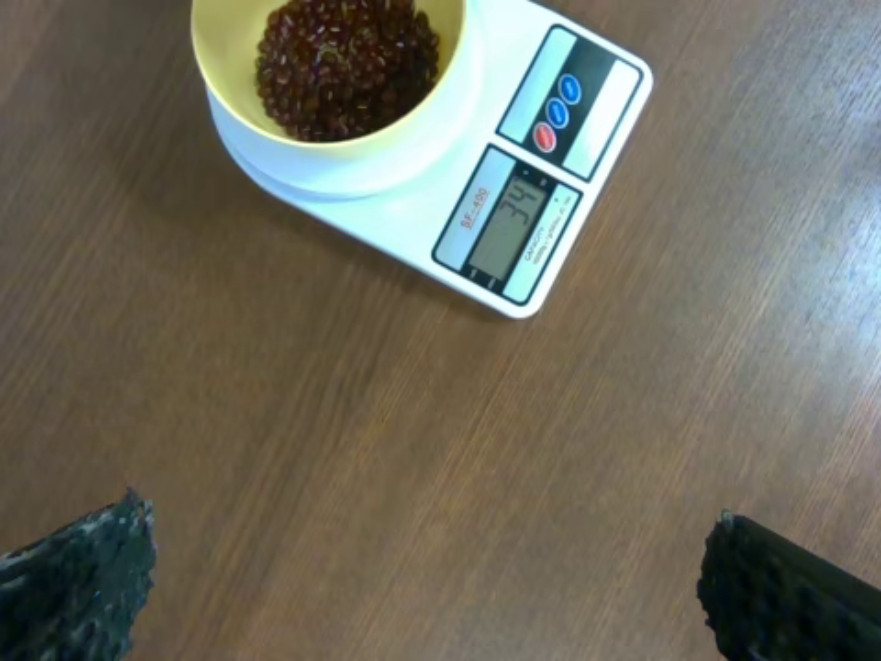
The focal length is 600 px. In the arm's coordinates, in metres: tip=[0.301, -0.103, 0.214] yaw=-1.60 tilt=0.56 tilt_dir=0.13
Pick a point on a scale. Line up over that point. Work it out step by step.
Scale: pixel (470, 201)
Spot straight below the gripper: (477, 437)
Offset right in the image ≈ -0.003 m
Offset up in the image ≈ 0.121 m
Image right, in the arm's axes = (cos(yaw), sin(yaw)) = (cos(-1.60), sin(-1.60)) = (-0.029, -1.000)
Image up, in the arm's axes = (-sin(yaw), cos(yaw)) = (1.000, -0.029)
Move = offset right × image right + offset up × image up = -0.003 × (-0.029, -1.000) + 0.121 × (1.000, -0.029) = (0.121, -0.001) m
Goal = tip + move = (0.301, -0.103) + (0.121, -0.001) = (0.422, -0.104) m
Length of the move = √(0.121² + (-0.001)²) = 0.121 m
Already lined up (within 0.02 m)? 0.121 ≥ 0.02, so no
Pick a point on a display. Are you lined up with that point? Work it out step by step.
Display: pixel (516, 212)
Spot straight below the gripper: (477, 437)
Offset right in the image ≈ 0.021 m
Offset up in the image ≈ 0.116 m
Image right, in the arm's axes = (cos(yaw), sin(yaw)) = (cos(-1.60), sin(-1.60)) = (-0.029, -1.000)
Image up, in the arm's axes = (-sin(yaw), cos(yaw)) = (1.000, -0.029)
Move = offset right × image right + offset up × image up = 0.021 × (-0.029, -1.000) + 0.116 × (1.000, -0.029) = (0.115, -0.024) m
Goal = tip + move = (0.301, -0.103) + (0.115, -0.024) = (0.416, -0.127) m
Length of the move = √(0.115² + (-0.024)²) = 0.117 m
Lined up (within 0.02 m)? 0.117 ≥ 0.02, so no
